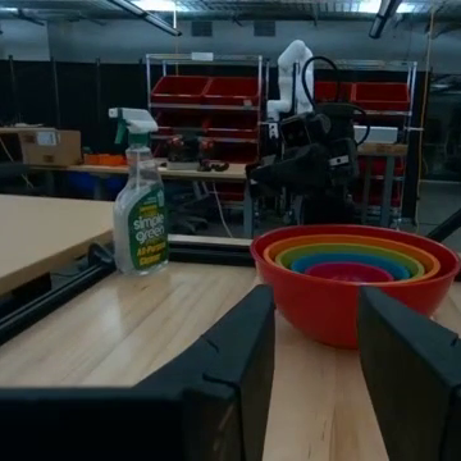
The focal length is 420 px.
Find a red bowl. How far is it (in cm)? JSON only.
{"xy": [316, 301], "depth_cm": 44.6}
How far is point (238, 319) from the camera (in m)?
0.082
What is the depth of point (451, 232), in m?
0.750
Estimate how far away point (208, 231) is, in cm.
342.8
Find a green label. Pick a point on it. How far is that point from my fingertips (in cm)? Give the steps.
Where the fingertips would meet: pixel (325, 306), depth: about 11.0 cm
Green label: pixel (149, 211), depth: about 70.4 cm
Forward = object depth - fingertip depth = 70.4 - 11.0 = 59.4 cm
Right of the fingertips: about -24.5 cm
Down from the fingertips: about -5.7 cm
Total distance = sqrt(forward^2 + right^2 + down^2) = sqrt(59.4^2 + (-24.5)^2 + (-5.7)^2) = 64.5 cm
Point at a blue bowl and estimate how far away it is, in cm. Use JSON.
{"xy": [370, 260], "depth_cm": 59.6}
